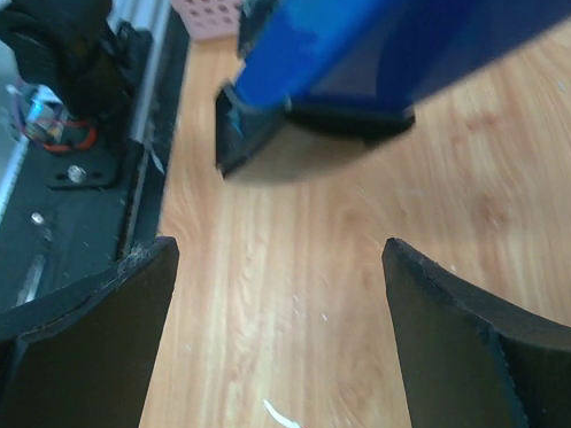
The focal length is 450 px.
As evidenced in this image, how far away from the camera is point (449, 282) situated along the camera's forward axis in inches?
4.09

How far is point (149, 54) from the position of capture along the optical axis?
48.4 cm

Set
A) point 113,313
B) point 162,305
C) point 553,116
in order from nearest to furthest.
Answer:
point 113,313 < point 162,305 < point 553,116

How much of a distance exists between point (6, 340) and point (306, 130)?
0.187 feet

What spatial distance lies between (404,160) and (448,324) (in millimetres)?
305

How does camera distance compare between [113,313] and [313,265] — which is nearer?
[113,313]

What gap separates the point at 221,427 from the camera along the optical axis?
30.8 cm

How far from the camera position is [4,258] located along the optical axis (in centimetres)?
38.8

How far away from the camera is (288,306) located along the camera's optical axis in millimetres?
338

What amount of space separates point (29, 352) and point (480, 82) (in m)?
0.424

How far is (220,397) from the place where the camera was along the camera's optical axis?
12.48 inches

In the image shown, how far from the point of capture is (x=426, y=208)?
356mm

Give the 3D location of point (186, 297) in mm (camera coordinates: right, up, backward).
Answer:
(-77, -65, -353)

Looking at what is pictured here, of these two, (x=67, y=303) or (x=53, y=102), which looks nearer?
(x=67, y=303)

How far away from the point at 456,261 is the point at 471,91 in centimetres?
16.8

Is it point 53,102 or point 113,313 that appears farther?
point 53,102

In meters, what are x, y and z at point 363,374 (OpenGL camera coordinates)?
(0.054, -0.110, -0.309)

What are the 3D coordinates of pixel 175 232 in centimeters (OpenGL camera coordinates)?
(-9.3, -1.5, -38.0)

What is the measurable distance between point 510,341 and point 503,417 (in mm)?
11

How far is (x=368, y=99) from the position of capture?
7.2 centimetres

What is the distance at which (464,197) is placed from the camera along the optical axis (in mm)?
355

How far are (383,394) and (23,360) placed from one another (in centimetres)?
27.3

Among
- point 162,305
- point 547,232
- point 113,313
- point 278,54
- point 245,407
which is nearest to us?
point 278,54
